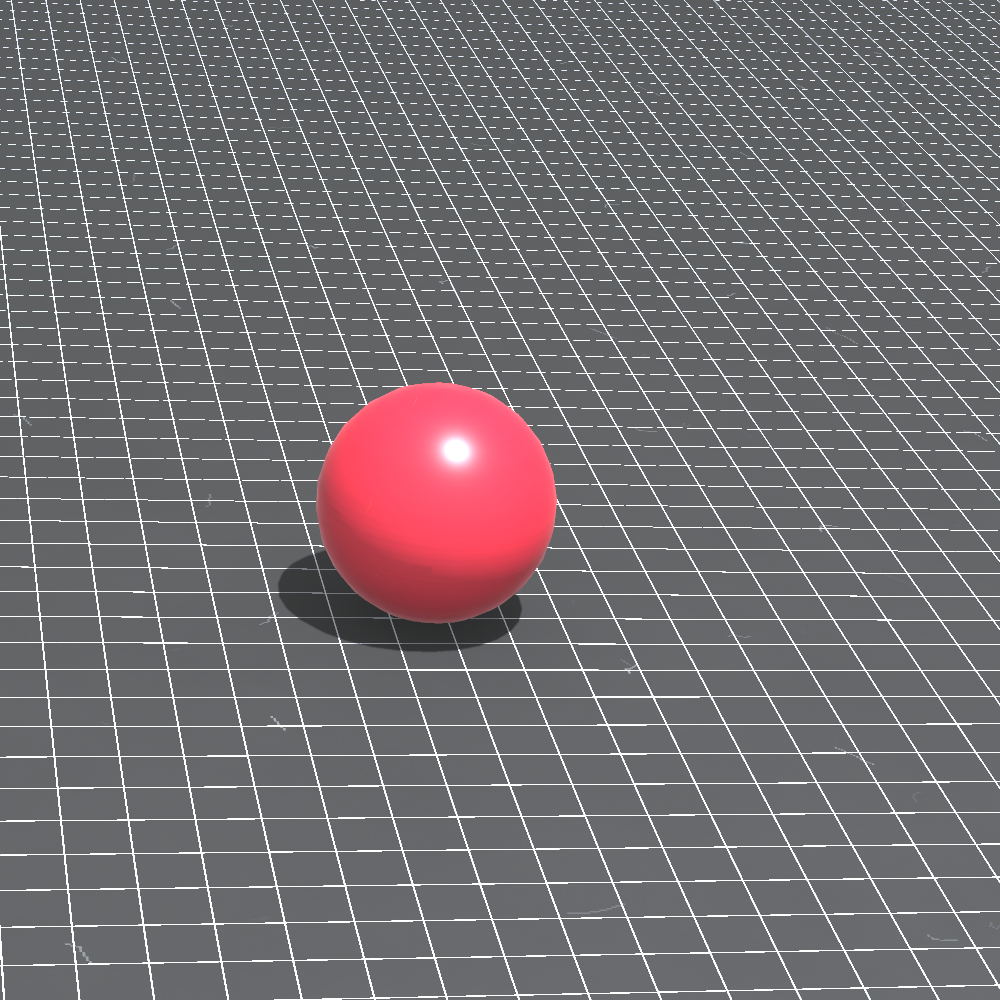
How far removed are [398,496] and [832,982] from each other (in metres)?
0.163

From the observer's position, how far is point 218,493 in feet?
2.593

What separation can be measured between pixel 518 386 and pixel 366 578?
0.595 feet

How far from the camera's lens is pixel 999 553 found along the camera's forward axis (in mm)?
800

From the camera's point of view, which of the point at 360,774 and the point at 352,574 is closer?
the point at 360,774

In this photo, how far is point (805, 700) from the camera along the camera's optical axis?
0.711 meters

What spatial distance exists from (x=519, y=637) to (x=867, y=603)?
0.094 metres

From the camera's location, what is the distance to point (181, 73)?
3.769ft

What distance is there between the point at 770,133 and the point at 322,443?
371 millimetres

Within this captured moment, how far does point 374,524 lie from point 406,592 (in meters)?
0.018

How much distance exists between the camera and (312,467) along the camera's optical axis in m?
0.812

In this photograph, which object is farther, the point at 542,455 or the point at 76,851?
the point at 542,455

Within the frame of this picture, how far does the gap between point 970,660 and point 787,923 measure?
0.463 ft

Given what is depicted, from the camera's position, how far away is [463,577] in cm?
70.4

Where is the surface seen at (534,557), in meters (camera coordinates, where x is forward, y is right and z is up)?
(0.715, 0.008, -0.013)

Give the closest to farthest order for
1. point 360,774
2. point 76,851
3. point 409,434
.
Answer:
point 76,851, point 360,774, point 409,434

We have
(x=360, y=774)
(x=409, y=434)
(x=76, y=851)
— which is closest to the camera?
(x=76, y=851)

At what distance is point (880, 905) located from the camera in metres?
0.627

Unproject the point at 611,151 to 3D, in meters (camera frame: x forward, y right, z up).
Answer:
(1.106, 0.040, 0.125)

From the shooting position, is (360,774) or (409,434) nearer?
(360,774)

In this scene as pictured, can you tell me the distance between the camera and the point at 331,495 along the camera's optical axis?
0.710m

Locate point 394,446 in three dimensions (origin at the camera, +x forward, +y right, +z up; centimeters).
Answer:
(70.2, -2.4, 1.2)

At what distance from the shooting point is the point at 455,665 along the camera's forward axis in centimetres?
71.1
